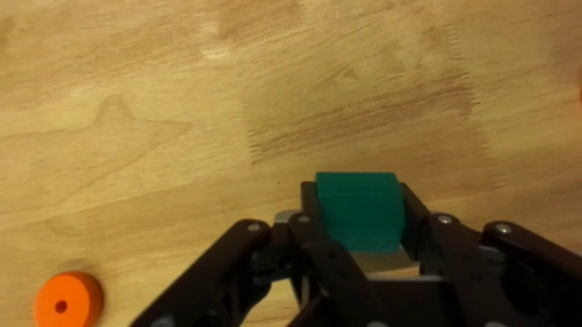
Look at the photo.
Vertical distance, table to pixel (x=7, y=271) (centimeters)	0
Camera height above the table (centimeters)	19
